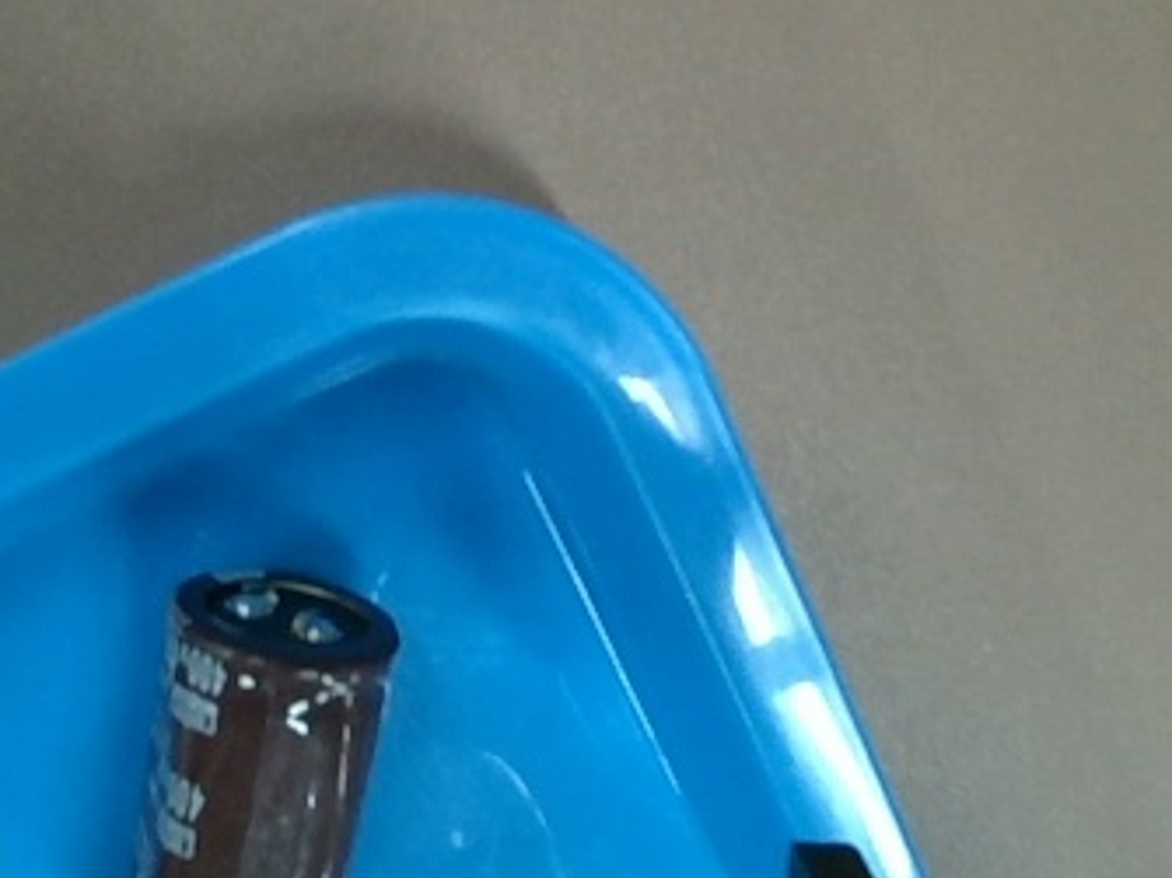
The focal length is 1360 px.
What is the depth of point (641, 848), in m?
0.201
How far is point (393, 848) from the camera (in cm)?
19.7
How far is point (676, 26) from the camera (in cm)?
17.6
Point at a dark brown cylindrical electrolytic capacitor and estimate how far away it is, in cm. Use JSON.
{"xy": [246, 823], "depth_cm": 15.9}
